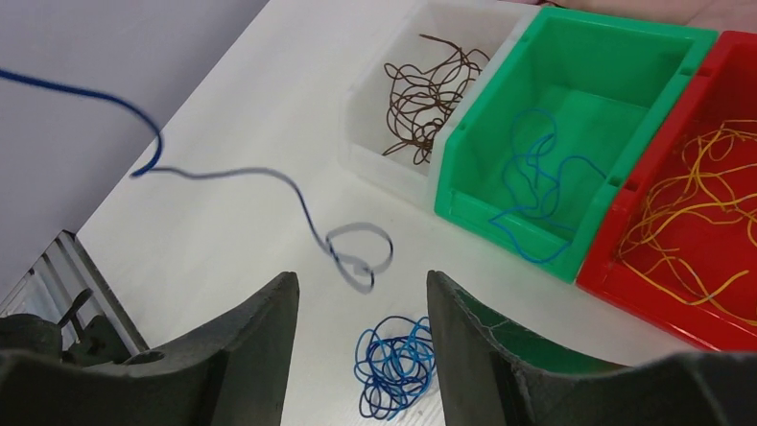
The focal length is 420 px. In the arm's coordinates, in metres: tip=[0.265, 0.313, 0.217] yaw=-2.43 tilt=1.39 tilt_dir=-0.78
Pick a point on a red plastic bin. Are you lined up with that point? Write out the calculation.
Red plastic bin: pixel (729, 91)
Going straight down, the gripper lands at: (471, 368)
Error right in the image ≈ 0.203 m
Error up in the image ≈ 0.159 m
Image right, in the arm's axes = (cos(yaw), sin(yaw)) = (cos(-2.43), sin(-2.43)) = (-0.757, -0.653)
Image up, in the arm's axes = (-sin(yaw), cos(yaw)) = (0.653, -0.757)
Move = error right × image right + error up × image up = 0.203 × (-0.757, -0.653) + 0.159 × (0.653, -0.757) = (-0.050, -0.253) m
New position = tip + move = (0.265, 0.313) + (-0.050, -0.253) = (0.215, 0.060) m
Distance to move = √((-0.050)² + (-0.253)²) = 0.258 m
Lined up (within 0.02 m)? 0.258 ≥ 0.02, so no
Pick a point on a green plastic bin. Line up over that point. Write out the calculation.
Green plastic bin: pixel (599, 69)
Going straight down, the gripper lands at: (471, 368)
Error right in the image ≈ 0.138 m
Error up in the image ≈ 0.219 m
Image right, in the arm's axes = (cos(yaw), sin(yaw)) = (cos(-2.43), sin(-2.43)) = (-0.757, -0.653)
Image up, in the arm's axes = (-sin(yaw), cos(yaw)) = (0.653, -0.757)
Move = error right × image right + error up × image up = 0.138 × (-0.757, -0.653) + 0.219 × (0.653, -0.757) = (0.039, -0.256) m
New position = tip + move = (0.265, 0.313) + (0.039, -0.256) = (0.304, 0.057) m
Distance to move = √(0.039² + (-0.256)²) = 0.259 m
Already lined up (within 0.02 m)? 0.259 ≥ 0.02, so no
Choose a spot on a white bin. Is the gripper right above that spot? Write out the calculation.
White bin: pixel (484, 26)
Going straight down, the gripper lands at: (471, 368)
Error right in the image ≈ 0.060 m
Error up in the image ≈ 0.287 m
Image right, in the arm's axes = (cos(yaw), sin(yaw)) = (cos(-2.43), sin(-2.43)) = (-0.757, -0.653)
Image up, in the arm's axes = (-sin(yaw), cos(yaw)) = (0.653, -0.757)
Move = error right × image right + error up × image up = 0.060 × (-0.757, -0.653) + 0.287 × (0.653, -0.757) = (0.142, -0.256) m
New position = tip + move = (0.265, 0.313) + (0.142, -0.256) = (0.407, 0.057) m
Distance to move = √(0.142² + (-0.256)²) = 0.293 m
Lined up (within 0.02 m)? 0.293 ≥ 0.02, so no
